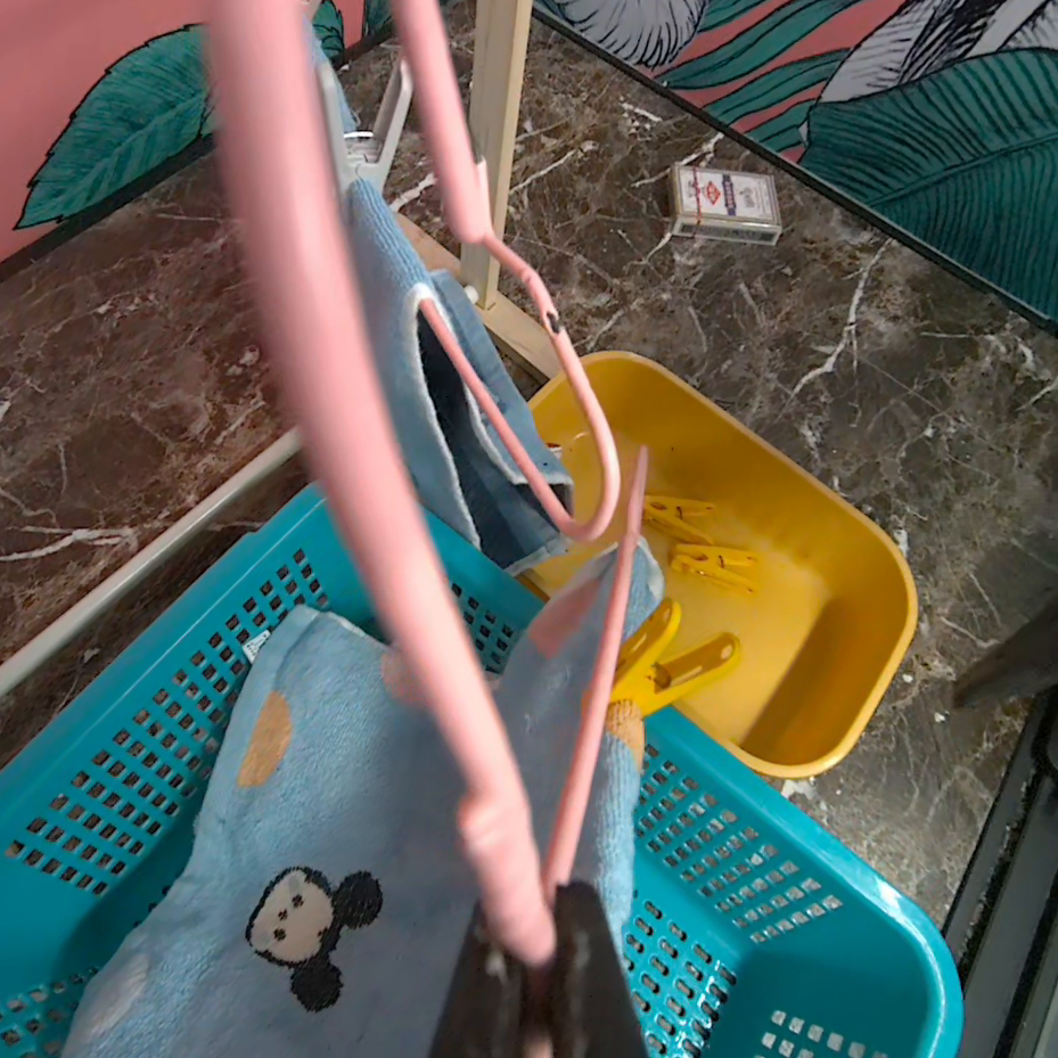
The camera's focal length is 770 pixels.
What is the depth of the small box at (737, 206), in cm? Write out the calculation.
Actual size ≈ 9.0 cm
Edges: (671, 198), (777, 211)
Size in the image = √((777 - 671)² + (211 - 198)²) = 107 px
Distance = focal length · actual size / size in the image = 770 · 9.0 / 107 = 64.8 cm
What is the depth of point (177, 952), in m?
0.319
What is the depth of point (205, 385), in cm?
51.5
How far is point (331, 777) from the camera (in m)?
0.363
